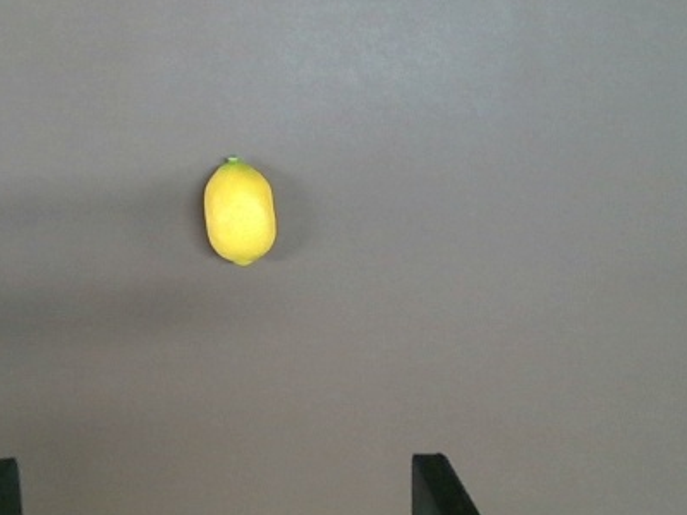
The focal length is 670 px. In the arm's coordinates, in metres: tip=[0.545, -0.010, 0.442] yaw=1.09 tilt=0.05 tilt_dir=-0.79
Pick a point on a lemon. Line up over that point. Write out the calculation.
Lemon: pixel (241, 218)
Where the gripper would land: (250, 218)
Offset right in the picture: about -0.008 m
Offset up in the picture: about -0.001 m
Picture right, in the arm's axes = (cos(yaw), sin(yaw)) = (cos(1.09), sin(1.09)) = (0.462, 0.887)
Picture up, in the arm's axes = (-sin(yaw), cos(yaw)) = (-0.887, 0.462)
Move = offset right * picture right + offset up * picture up = -0.008 * (0.462, 0.887) + (-0.001) * (-0.887, 0.462) = (-0.003, -0.008) m
New position = tip + move = (0.545, -0.010) + (-0.003, -0.008) = (0.542, -0.018) m
Length of the move = sqrt((-0.003)^2 + (-0.008)^2) = 0.009 m
Lined up before the move (within 0.02 m)? 0.009 < 0.02, so yes
